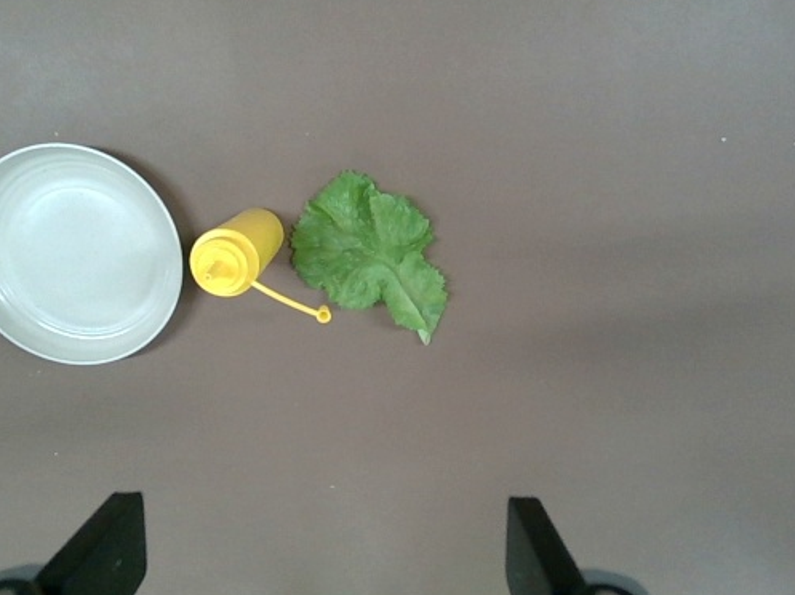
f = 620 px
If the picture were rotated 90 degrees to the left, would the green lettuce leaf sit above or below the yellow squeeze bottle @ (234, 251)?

above

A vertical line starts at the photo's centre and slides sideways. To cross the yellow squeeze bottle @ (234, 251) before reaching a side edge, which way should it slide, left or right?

left

